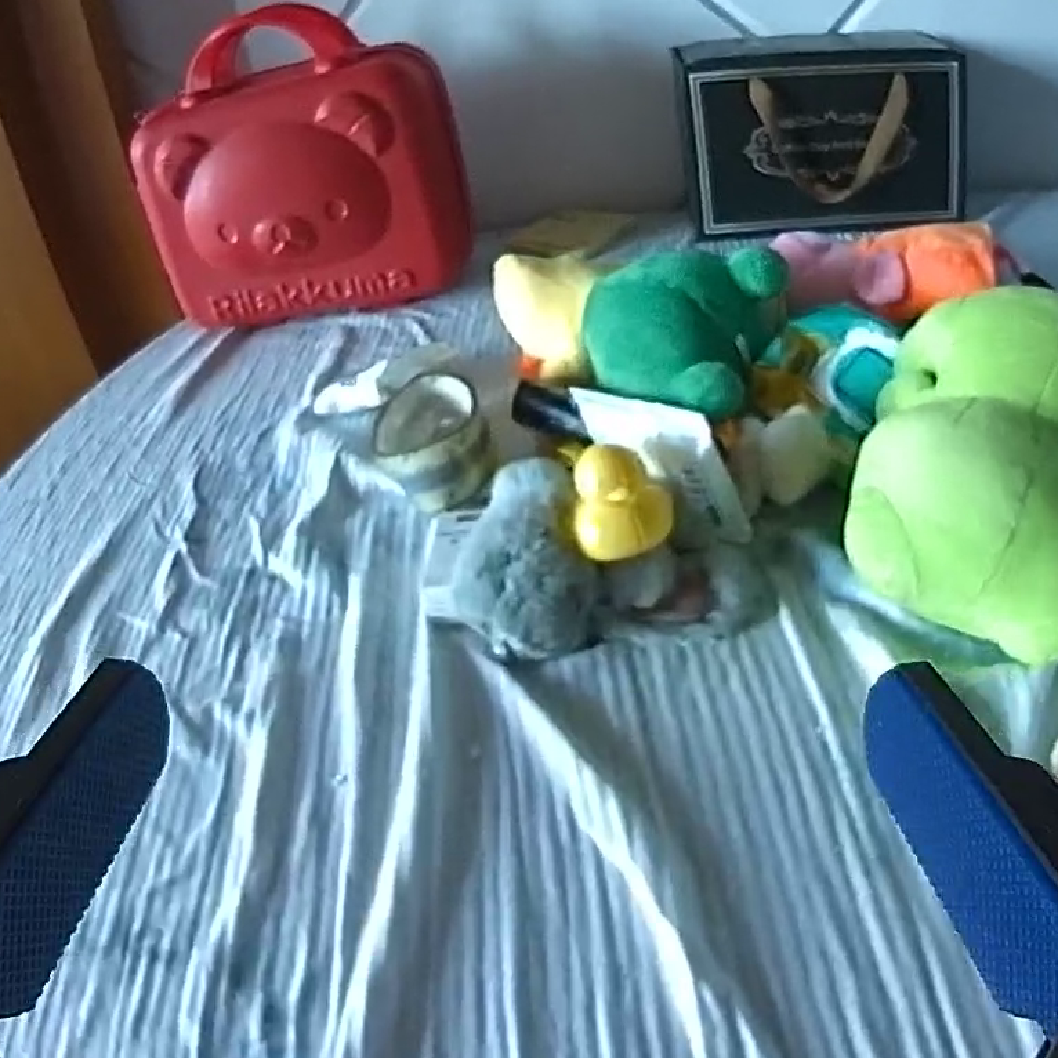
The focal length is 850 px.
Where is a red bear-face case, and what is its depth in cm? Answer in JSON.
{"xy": [292, 180], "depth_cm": 69.9}
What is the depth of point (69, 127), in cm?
82.5
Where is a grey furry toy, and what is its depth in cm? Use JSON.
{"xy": [535, 582], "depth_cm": 38.0}
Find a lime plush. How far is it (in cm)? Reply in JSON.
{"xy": [991, 497], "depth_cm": 31.7}
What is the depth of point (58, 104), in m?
0.809
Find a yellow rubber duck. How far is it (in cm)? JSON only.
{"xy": [619, 506], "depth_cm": 38.0}
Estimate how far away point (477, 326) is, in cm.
74.3
